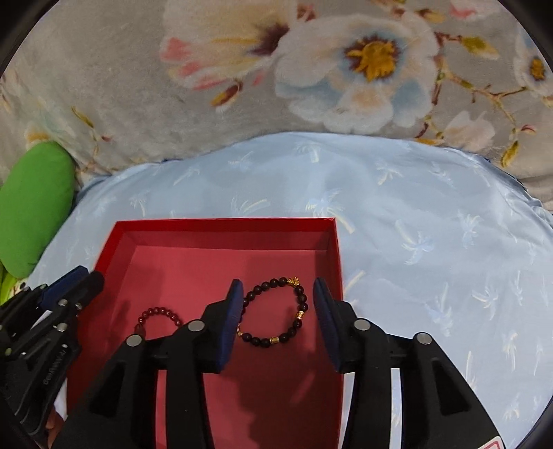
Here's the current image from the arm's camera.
> Which one is less deep in the scene, point (277, 391) or the soft blue sheet near (432, 221)? Reply in plain English.
Should be point (277, 391).
> I want to know how far the soft blue sheet near (432, 221) is from point (376, 283). Reply in plain English.
~0.097 metres
> Measure the straight-line distance from point (116, 312) to point (277, 391). Reply in plain English.
That's roughly 0.194 metres.
> From this vantage point, how far off is point (170, 149)? Reply in plain English.
Its depth is about 0.334 metres.
